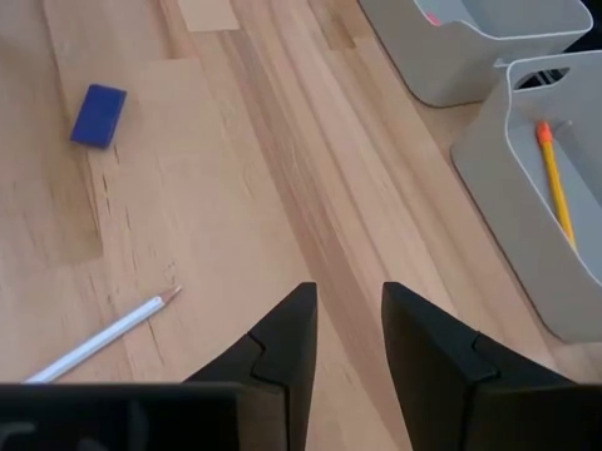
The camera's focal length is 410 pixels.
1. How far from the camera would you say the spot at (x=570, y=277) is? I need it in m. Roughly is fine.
0.25 m
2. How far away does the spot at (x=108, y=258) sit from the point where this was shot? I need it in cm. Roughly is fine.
23 cm
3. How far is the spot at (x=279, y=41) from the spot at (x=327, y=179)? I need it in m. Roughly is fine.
0.13 m
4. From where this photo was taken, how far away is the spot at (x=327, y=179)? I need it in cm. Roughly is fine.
29 cm
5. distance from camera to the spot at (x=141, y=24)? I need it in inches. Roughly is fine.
12 in
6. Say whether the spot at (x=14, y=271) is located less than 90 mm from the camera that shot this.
no
